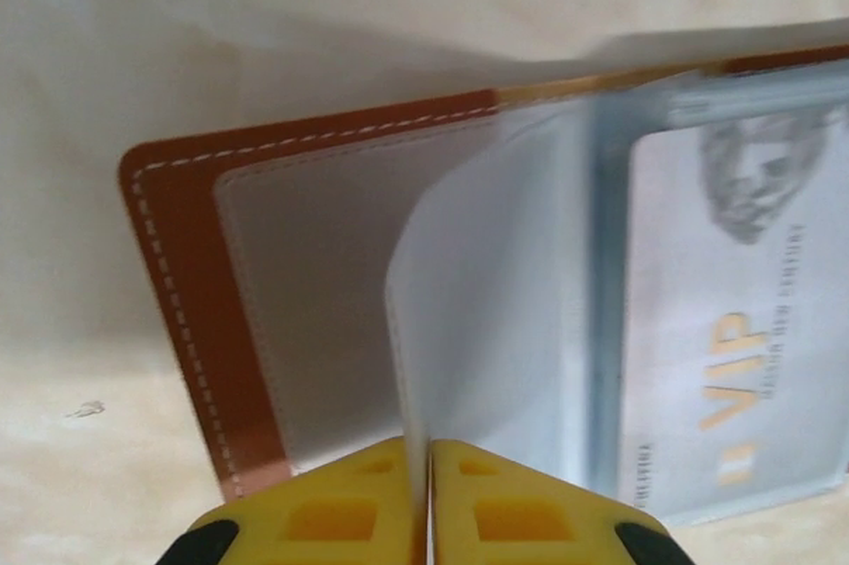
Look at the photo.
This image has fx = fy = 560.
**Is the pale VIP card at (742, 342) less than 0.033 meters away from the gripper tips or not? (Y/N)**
N

